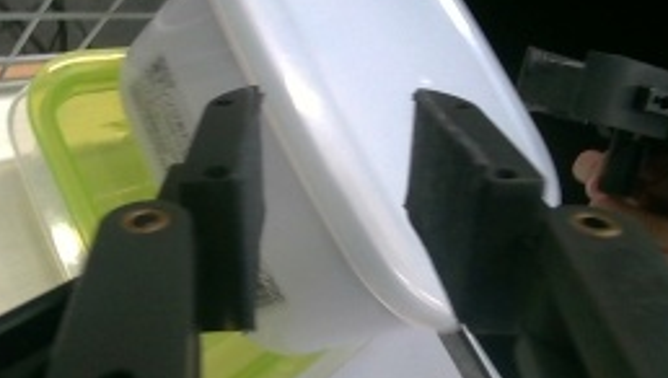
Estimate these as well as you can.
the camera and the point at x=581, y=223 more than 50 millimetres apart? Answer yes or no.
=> Yes.
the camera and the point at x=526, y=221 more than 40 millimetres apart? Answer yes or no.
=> Yes.
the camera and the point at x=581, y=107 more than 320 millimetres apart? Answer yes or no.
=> No.
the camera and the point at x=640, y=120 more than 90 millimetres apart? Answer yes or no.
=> Yes.
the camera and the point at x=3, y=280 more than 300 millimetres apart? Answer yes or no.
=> No.
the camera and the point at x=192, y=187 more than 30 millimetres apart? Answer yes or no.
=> Yes.
